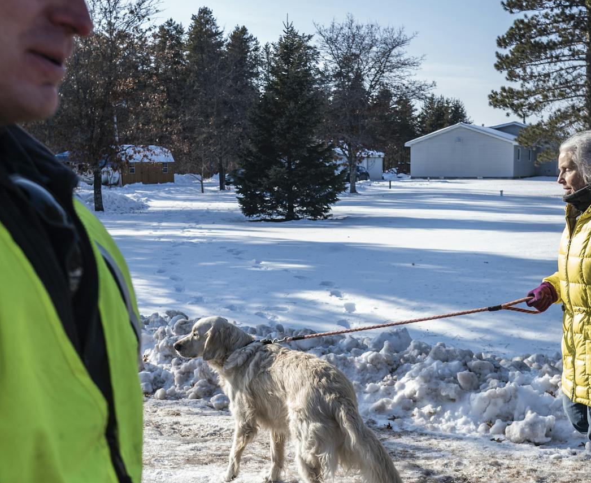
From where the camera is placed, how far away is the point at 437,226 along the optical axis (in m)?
21.8

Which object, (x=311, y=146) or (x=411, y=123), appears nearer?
(x=311, y=146)

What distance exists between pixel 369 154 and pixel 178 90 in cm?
2016

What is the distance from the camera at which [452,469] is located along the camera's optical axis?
5.09 metres

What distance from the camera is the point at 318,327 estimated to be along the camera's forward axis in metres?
8.67

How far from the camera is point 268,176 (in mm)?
24302

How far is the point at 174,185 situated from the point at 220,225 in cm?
3064

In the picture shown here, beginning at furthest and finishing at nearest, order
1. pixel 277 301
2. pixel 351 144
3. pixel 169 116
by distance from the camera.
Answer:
pixel 169 116 → pixel 351 144 → pixel 277 301

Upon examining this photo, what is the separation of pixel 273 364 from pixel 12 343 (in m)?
4.14

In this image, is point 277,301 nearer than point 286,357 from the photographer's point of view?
No

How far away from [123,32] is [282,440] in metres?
25.5

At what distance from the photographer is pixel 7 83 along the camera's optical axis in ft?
3.54

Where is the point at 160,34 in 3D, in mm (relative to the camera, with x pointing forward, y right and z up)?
(30024, -5701, 8789)

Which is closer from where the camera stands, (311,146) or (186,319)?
(186,319)

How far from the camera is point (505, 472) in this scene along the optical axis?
4.97m

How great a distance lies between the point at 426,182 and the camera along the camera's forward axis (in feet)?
188

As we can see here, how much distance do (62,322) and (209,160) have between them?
148 ft

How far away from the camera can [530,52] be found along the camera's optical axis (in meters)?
30.3

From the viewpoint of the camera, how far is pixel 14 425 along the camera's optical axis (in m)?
0.94

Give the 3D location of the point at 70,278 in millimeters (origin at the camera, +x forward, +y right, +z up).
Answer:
(1159, -371, -61)

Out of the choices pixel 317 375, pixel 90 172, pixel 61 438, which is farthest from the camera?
pixel 90 172

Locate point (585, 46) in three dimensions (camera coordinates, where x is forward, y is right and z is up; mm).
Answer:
(29733, 12569, 8483)

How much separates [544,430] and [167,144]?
27326 mm
